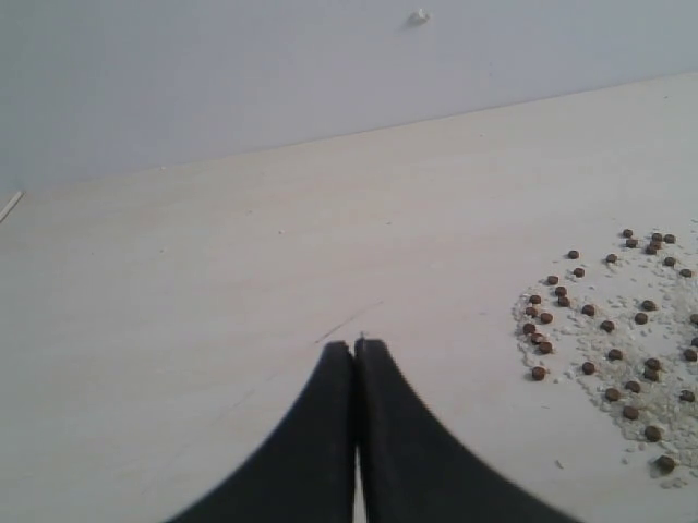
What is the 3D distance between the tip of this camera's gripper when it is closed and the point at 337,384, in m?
0.026

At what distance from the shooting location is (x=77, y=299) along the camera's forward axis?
484mm

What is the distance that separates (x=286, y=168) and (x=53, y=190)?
1.009 feet

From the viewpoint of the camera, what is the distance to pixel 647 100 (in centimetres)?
65.2

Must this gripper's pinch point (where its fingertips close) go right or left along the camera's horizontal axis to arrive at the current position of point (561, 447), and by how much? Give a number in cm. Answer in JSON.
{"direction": "right", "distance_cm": 11.5}

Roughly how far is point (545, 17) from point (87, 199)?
59.2 cm

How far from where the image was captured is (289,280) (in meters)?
0.458

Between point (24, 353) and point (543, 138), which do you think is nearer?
point (24, 353)

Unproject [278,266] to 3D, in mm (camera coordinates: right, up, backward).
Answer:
(-61, -26, -479)

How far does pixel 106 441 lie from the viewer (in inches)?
13.63

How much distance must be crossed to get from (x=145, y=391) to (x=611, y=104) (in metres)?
0.604

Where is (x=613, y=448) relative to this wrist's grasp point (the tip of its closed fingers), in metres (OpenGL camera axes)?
(0.141, -0.081, -0.171)

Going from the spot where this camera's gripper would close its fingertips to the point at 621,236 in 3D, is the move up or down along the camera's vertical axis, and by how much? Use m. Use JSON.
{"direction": "up", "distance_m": 0.032}

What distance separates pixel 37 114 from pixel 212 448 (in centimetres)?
51.4

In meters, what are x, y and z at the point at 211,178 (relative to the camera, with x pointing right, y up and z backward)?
(-0.166, 0.072, -0.657)

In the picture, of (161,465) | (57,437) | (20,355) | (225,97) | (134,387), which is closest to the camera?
(161,465)

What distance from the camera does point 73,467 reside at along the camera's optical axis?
33.3cm

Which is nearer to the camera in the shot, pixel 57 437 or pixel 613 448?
pixel 613 448

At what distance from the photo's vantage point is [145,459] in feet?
1.085

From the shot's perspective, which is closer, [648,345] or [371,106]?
[648,345]

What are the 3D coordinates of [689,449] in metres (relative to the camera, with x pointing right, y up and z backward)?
(0.179, -0.111, -0.282)

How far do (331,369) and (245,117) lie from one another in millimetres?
617

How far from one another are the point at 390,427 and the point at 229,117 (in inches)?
25.28

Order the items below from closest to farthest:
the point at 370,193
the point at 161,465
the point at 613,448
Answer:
the point at 613,448 → the point at 161,465 → the point at 370,193

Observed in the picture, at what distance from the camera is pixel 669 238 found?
427 millimetres

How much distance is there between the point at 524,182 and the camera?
0.536 metres

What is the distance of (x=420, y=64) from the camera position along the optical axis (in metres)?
0.662
